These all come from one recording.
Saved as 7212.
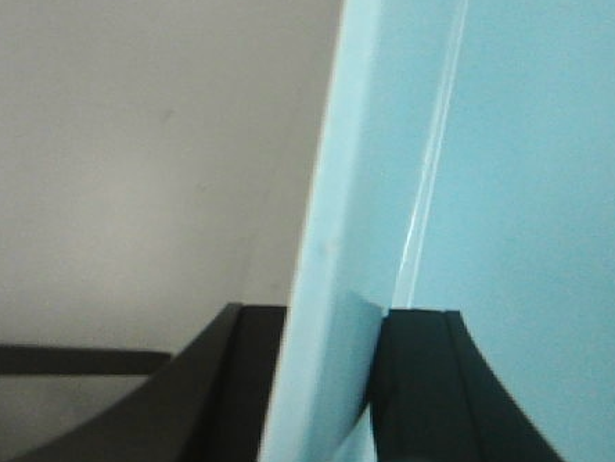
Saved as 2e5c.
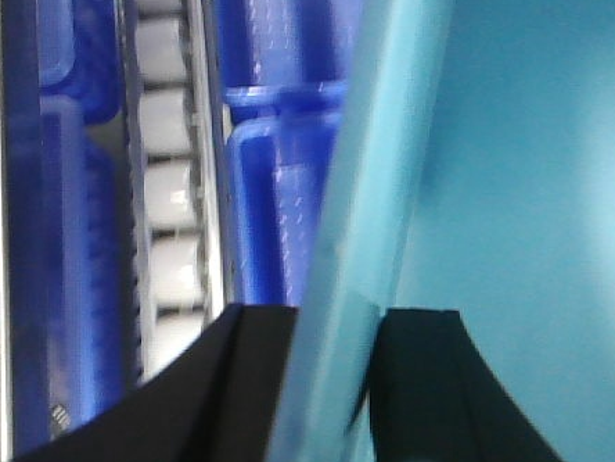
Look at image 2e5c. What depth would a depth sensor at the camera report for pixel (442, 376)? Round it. About 10 cm
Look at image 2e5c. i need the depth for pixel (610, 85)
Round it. About 19 cm
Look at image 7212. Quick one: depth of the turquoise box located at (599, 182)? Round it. About 19 cm
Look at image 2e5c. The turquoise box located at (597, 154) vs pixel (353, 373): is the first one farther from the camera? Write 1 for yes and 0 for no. 1
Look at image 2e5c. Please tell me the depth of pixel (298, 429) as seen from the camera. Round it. About 9 cm
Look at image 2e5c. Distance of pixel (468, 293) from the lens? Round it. About 19 cm
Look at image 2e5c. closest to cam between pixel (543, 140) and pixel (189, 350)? Pixel (189, 350)
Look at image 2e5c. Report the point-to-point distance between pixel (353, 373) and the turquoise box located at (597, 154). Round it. About 13 cm
